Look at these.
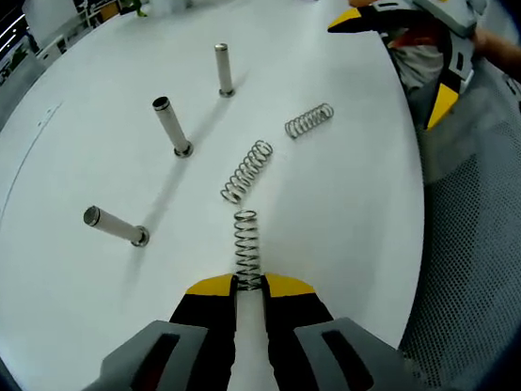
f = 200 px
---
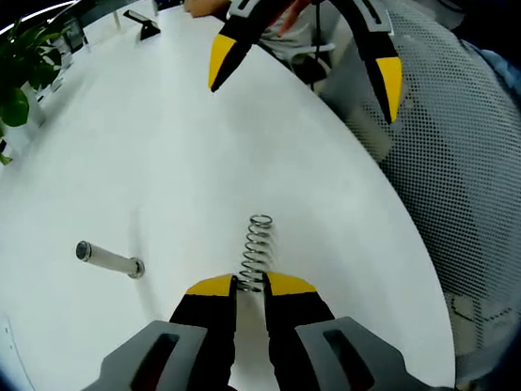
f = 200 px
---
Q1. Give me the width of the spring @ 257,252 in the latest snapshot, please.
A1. 19 millimetres

